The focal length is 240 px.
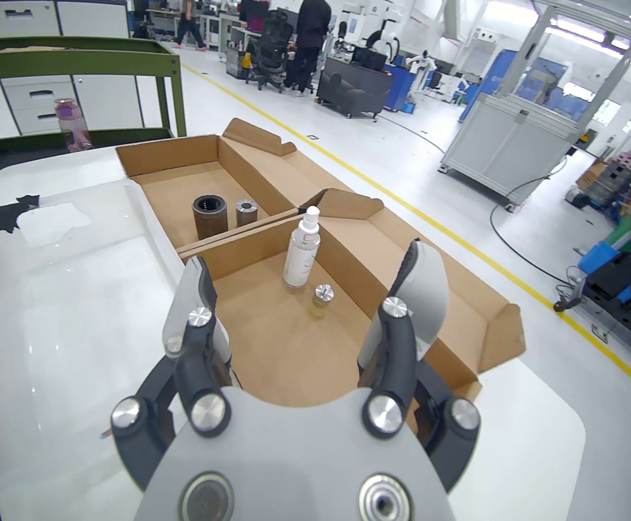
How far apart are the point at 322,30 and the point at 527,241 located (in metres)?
4.005

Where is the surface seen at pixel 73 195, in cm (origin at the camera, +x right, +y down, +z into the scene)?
(-31.4, -7.2, 29.5)

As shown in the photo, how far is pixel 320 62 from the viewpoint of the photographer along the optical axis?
4065 millimetres

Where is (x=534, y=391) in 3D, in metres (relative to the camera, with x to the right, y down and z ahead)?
(0.341, 0.216, 0.330)

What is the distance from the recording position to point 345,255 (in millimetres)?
374

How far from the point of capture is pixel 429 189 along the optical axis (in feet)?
7.568

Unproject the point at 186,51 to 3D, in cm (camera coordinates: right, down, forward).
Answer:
(-271.4, -433.4, 488.6)

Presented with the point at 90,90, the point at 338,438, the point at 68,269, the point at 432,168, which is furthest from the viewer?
the point at 432,168

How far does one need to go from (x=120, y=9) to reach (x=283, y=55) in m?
2.943

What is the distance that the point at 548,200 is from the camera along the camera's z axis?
2.907 meters

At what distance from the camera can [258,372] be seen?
28.4cm

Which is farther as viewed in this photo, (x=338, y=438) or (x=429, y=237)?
(x=429, y=237)

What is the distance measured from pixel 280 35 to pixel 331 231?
4342mm

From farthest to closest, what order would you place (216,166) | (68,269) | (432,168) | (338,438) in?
(432,168) > (216,166) > (68,269) > (338,438)

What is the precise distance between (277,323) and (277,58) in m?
4.489

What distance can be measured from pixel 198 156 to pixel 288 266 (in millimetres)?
393

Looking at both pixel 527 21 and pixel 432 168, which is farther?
pixel 527 21

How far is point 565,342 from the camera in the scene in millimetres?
1255

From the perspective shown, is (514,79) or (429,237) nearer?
(429,237)

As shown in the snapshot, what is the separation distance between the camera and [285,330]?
1.080 ft

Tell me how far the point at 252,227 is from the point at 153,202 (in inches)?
9.39

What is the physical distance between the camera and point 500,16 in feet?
15.381

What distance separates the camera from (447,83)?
6011mm
